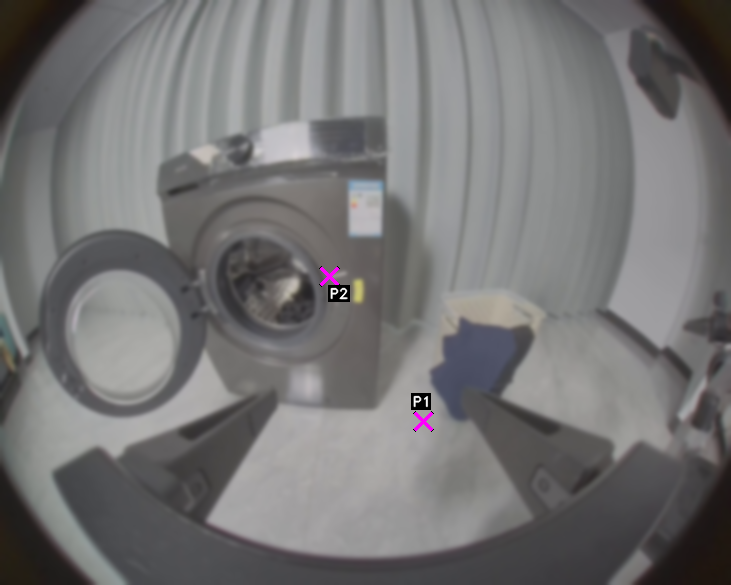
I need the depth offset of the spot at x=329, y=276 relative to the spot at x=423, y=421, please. -16.0 centimetres.
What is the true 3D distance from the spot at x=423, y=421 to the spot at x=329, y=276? 58.7 centimetres.
